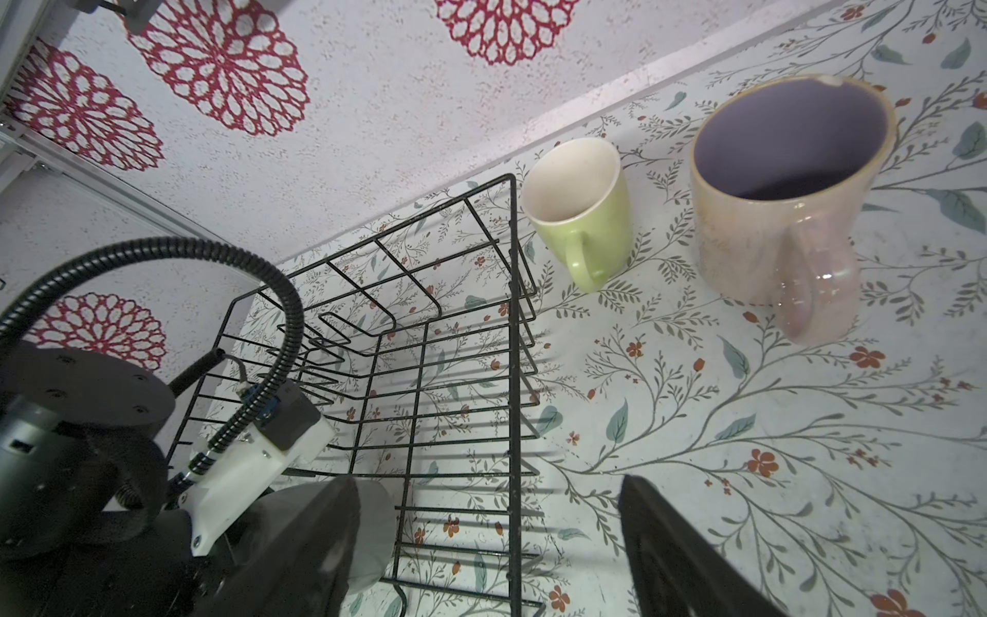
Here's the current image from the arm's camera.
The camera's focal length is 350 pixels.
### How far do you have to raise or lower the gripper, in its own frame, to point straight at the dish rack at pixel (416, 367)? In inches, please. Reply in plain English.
For the arm to point straight at the dish rack at pixel (416, 367), its up/down shift in the gripper frame is 6.3 in down.

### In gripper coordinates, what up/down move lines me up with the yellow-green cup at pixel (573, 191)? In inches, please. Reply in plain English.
The up/down offset of the yellow-green cup at pixel (573, 191) from the tool axis, in the end effector's frame, is 1.2 in up.

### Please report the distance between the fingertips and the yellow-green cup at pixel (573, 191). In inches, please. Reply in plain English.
The Euclidean distance from the gripper fingertips to the yellow-green cup at pixel (573, 191) is 10.9 in.

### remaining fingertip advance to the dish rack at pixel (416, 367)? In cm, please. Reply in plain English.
The approach depth from the fingertips to the dish rack at pixel (416, 367) is about 27.3 cm.

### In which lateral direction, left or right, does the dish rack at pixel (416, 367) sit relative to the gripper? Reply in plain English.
The dish rack at pixel (416, 367) lies to the gripper's left.

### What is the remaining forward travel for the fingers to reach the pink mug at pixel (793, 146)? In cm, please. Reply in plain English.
The along-axis distance from the fingertips to the pink mug at pixel (793, 146) works out to 19.2 cm.

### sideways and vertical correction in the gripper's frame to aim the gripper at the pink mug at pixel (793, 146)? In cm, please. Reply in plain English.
The sideways and vertical offset from the gripper's axis to the pink mug at pixel (793, 146) is 20.4 cm to the right and 7.2 cm up.

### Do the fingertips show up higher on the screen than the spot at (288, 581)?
Yes.

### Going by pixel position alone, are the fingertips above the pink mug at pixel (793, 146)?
No.

